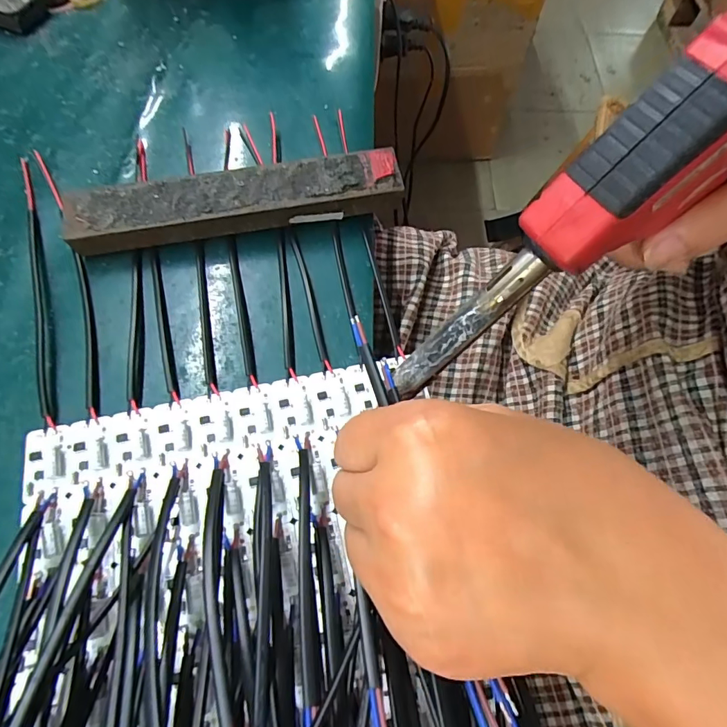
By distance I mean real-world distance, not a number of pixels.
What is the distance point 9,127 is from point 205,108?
0.133m

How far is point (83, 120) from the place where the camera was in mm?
306

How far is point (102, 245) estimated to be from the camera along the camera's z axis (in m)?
0.251

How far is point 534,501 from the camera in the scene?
0.387ft

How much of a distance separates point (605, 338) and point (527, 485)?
0.622ft

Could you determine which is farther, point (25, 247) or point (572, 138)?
point (572, 138)

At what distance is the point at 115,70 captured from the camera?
0.328 meters

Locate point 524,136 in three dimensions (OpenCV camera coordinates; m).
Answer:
(0.480, -0.677, 1.323)

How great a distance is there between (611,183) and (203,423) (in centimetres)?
19.7

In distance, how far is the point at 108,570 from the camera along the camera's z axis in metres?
0.194

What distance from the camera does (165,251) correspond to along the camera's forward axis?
0.263 m

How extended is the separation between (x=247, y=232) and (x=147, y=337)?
84mm

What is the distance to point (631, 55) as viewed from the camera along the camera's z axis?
5.121ft

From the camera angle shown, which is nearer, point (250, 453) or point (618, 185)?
point (618, 185)

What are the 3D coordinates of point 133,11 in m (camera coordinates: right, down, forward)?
(-0.186, -0.286, 0.359)

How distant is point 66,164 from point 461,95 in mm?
1061

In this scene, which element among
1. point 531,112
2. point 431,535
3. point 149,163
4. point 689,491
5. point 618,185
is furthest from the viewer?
point 531,112

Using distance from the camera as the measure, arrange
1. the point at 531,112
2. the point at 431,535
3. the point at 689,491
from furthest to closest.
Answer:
the point at 531,112, the point at 689,491, the point at 431,535

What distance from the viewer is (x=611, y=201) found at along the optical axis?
14.3cm

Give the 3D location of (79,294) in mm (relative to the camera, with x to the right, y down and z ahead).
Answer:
(-160, -39, 250)

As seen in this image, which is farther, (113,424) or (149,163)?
(149,163)

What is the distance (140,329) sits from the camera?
24.4 cm

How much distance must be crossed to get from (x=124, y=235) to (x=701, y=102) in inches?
10.25
